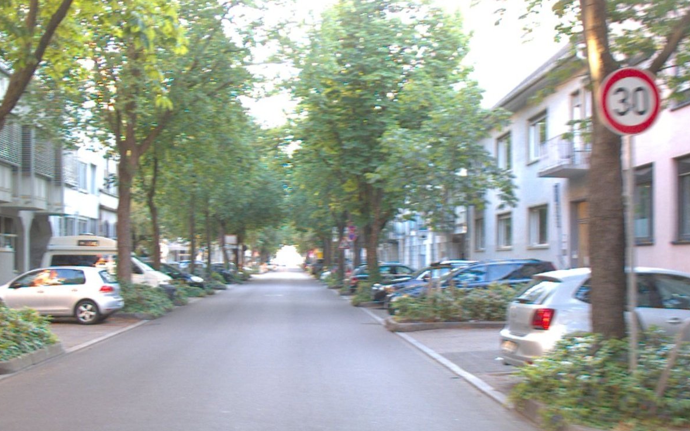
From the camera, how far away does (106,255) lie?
33148 millimetres

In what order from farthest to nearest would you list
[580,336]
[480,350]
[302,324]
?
1. [302,324]
2. [480,350]
3. [580,336]

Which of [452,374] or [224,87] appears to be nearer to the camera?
[452,374]

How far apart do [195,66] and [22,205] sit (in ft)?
32.8

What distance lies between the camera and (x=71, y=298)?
24.8 m

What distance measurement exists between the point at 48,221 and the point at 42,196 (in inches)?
226

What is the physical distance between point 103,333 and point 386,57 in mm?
14330

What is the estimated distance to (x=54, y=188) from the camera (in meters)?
37.4

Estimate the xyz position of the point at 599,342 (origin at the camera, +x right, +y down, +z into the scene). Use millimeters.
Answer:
(2431, 1169, 9135)

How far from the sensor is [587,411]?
8.34 metres

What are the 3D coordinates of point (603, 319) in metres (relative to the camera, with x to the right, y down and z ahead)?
(2.54, 0.97, 9.39)

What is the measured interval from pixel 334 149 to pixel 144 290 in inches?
411

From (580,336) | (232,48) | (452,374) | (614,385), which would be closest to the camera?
(614,385)

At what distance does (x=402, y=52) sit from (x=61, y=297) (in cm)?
1576

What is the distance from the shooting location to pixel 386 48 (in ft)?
107

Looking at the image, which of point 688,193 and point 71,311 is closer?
point 688,193

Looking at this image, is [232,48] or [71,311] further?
[232,48]

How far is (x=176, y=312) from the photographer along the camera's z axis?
1219 inches

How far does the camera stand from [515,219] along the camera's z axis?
3882cm

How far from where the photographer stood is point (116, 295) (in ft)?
83.0

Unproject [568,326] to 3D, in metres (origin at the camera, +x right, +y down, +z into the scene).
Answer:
(2.64, 1.25, 11.28)

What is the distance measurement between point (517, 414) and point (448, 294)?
1402cm

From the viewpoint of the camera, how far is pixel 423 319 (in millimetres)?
22212
